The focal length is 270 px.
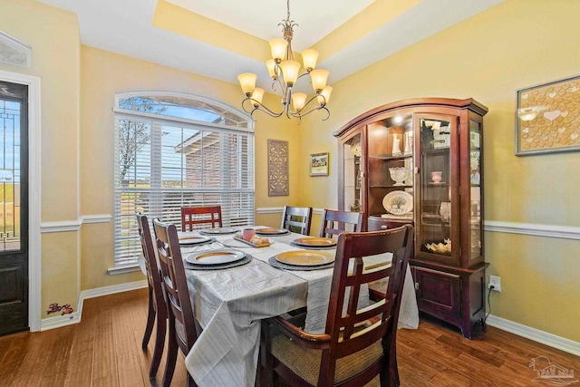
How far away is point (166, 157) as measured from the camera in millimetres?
3275

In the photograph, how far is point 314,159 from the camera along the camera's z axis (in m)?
4.10

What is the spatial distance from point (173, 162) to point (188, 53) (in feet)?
4.17

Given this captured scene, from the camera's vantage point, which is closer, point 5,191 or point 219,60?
point 5,191

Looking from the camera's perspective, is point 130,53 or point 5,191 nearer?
point 5,191

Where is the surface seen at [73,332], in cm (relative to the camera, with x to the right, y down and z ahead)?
(-177, 113, 218)

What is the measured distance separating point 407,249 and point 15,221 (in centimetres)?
295

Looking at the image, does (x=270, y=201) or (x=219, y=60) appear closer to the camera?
(x=219, y=60)

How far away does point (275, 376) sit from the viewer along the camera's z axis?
1.21 m

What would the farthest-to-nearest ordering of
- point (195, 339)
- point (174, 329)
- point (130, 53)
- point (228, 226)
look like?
point (228, 226) → point (130, 53) → point (174, 329) → point (195, 339)

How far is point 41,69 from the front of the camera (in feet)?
7.32

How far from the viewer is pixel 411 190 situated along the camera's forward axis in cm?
258

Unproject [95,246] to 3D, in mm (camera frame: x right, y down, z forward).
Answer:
(-2085, 564, 2854)

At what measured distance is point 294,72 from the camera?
2.04 meters

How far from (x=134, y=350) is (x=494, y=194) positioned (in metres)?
3.11

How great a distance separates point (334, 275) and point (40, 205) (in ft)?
8.49

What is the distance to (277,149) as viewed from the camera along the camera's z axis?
4191mm

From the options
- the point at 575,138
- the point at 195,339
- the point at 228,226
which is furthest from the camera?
the point at 228,226

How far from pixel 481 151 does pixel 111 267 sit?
388 cm

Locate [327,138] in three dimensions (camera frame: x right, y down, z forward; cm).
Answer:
(55, -81, 390)

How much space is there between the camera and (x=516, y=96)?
2135mm

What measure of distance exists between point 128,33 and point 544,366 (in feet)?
14.2

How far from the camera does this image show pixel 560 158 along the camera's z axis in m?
1.95
